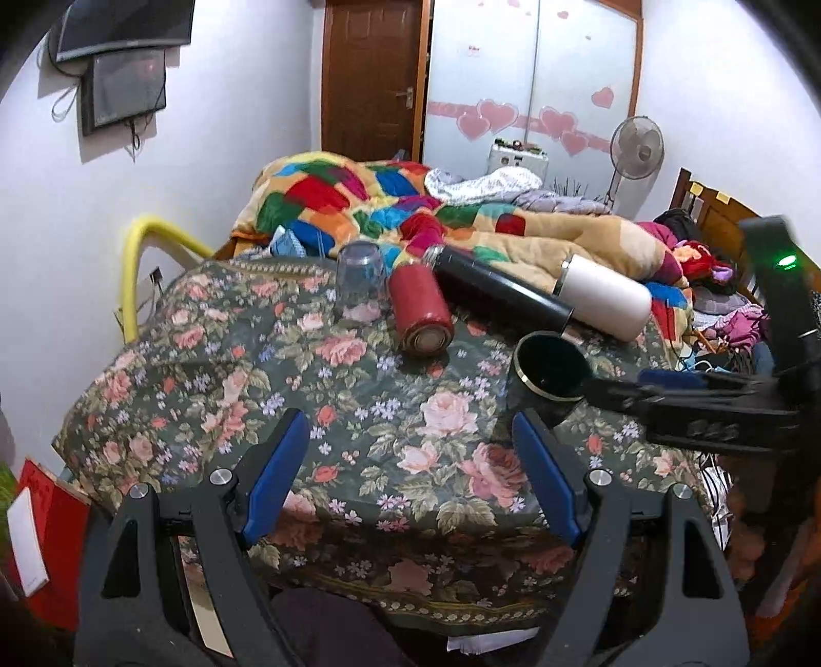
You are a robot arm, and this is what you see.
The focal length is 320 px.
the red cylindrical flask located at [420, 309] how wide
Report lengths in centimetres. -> Looks like 5.7 cm.
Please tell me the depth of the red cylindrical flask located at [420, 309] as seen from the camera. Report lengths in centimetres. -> It's 32.7 cm away.
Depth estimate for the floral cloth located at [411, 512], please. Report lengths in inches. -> I'd estimate 9.0 in.
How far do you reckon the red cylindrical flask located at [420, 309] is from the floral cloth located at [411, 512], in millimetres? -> My estimate is 198 mm.
